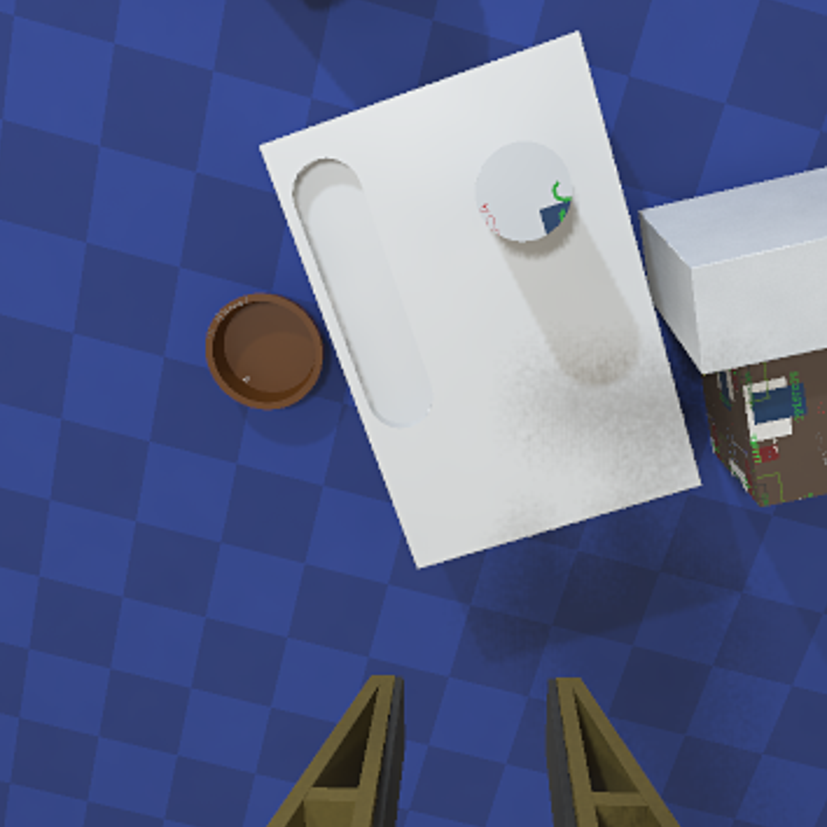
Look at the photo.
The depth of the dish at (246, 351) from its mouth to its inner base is 1.4 cm.
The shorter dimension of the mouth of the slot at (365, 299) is 3.1 cm.
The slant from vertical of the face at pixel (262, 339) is 90°.
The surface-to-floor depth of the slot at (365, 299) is 0.9 cm.
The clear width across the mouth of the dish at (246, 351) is 5.3 cm.
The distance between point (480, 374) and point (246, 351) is 13.3 cm.
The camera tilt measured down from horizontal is 74°.
